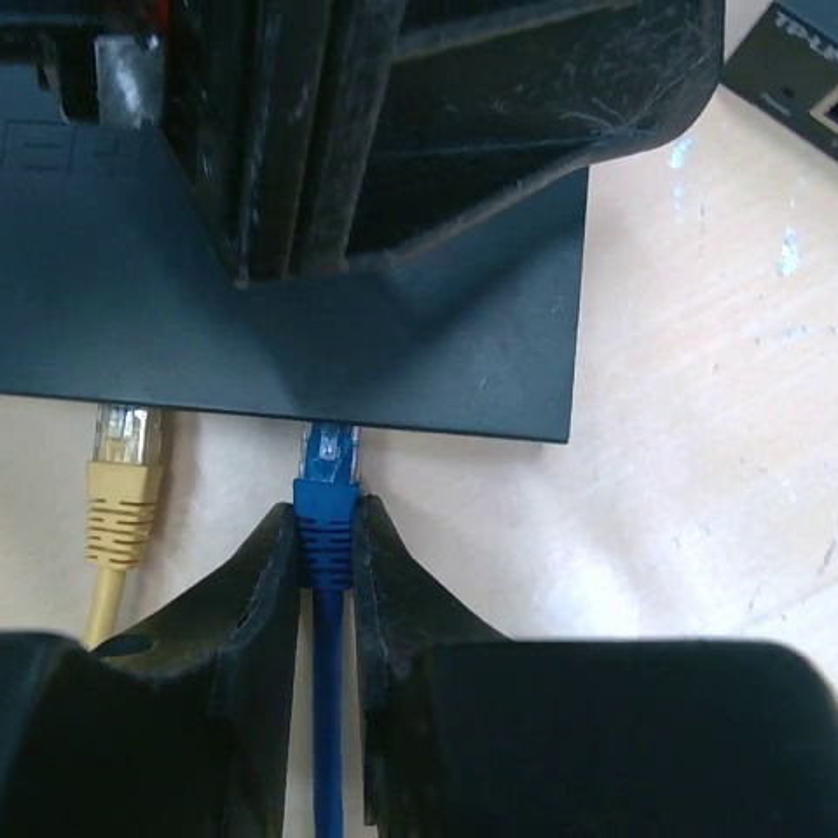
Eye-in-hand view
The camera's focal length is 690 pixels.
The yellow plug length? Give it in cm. 4.5
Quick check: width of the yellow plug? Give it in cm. 1.3
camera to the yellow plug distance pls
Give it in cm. 14.1
